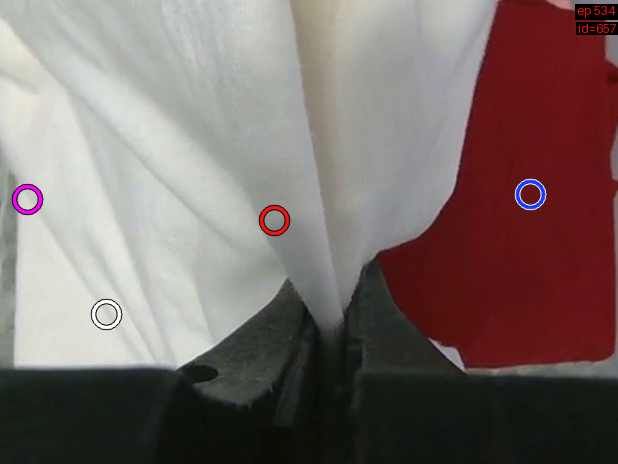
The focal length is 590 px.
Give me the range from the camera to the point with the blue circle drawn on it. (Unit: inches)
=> 13.0
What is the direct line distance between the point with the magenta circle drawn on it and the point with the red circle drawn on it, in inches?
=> 8.0
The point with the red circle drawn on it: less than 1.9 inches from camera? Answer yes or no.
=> No
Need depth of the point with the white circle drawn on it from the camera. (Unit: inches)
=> 10.7
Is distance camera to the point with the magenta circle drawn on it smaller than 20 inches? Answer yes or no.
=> Yes
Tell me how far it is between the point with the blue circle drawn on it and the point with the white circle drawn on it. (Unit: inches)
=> 9.1
